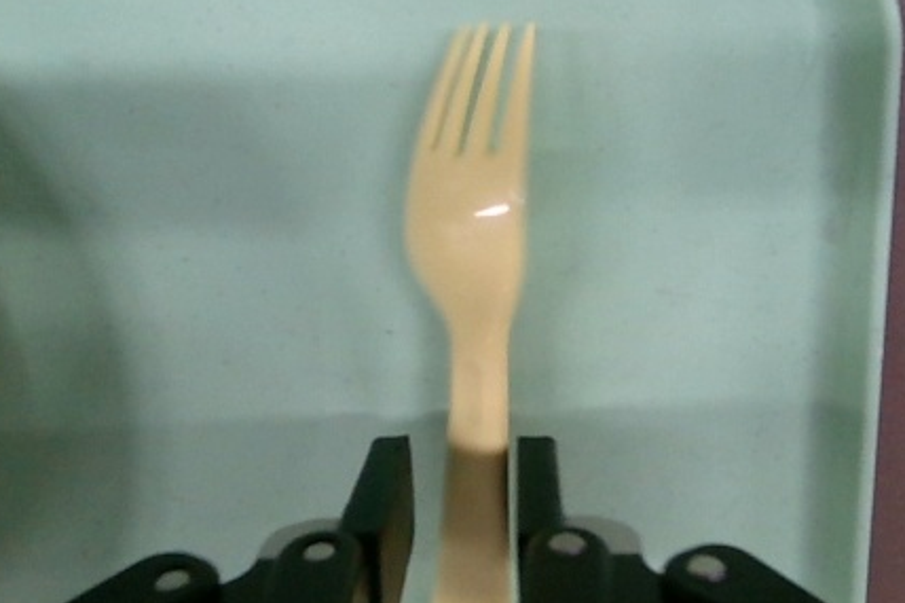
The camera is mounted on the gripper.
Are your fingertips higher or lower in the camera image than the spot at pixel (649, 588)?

higher

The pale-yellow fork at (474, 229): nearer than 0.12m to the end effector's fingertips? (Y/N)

Y

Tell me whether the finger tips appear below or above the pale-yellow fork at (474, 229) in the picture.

below

